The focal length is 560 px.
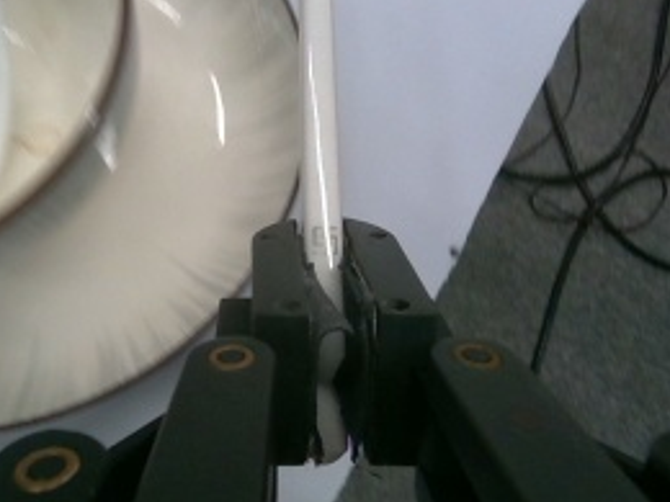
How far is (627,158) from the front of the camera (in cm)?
99.5

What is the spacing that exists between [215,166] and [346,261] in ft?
0.292

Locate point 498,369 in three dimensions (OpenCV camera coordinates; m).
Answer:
(0.019, 0.014, 0.071)

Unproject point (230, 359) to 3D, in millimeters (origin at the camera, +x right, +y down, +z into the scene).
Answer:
(-14, 14, 73)

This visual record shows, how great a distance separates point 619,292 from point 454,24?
33.26 inches

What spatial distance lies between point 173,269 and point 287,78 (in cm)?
6.7

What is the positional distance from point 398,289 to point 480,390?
0.072 feet

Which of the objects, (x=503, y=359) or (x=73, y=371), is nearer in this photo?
(x=503, y=359)

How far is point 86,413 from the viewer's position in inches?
6.21

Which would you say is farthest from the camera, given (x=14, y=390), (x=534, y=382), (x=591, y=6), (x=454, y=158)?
(x=591, y=6)

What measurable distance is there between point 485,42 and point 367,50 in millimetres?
46

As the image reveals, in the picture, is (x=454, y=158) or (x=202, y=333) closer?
(x=202, y=333)

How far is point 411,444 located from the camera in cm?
8.0

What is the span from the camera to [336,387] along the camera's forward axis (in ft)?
0.294

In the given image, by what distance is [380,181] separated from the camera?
0.195m

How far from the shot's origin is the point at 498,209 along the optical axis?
935 millimetres

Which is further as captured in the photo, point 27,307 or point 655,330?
point 655,330

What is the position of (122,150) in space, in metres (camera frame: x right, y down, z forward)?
(-0.068, -0.032, 0.173)

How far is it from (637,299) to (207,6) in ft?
3.072

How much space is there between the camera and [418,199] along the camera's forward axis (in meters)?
0.196

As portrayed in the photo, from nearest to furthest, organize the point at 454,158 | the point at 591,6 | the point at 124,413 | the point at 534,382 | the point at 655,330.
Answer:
the point at 534,382
the point at 124,413
the point at 454,158
the point at 655,330
the point at 591,6

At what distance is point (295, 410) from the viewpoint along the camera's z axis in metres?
0.078

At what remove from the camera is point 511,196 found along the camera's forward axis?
94.3 cm
